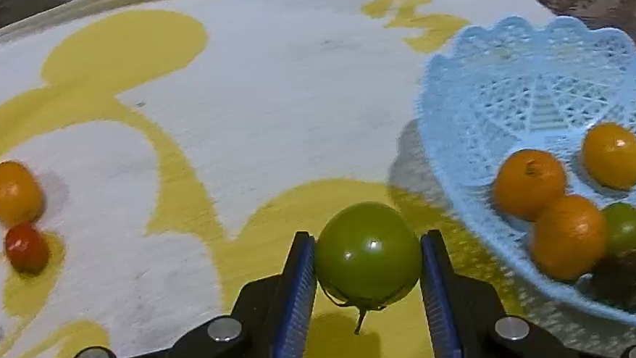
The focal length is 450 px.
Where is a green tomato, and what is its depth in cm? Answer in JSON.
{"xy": [368, 258], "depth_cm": 11.0}
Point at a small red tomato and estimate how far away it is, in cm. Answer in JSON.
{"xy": [26, 247], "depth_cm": 17.8}
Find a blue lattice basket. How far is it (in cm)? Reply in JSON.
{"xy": [561, 30], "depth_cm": 28.1}
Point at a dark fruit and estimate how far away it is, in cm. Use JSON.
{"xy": [633, 280], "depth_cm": 15.6}
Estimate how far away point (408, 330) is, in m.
0.188
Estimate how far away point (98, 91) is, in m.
0.285
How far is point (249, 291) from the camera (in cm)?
9.5
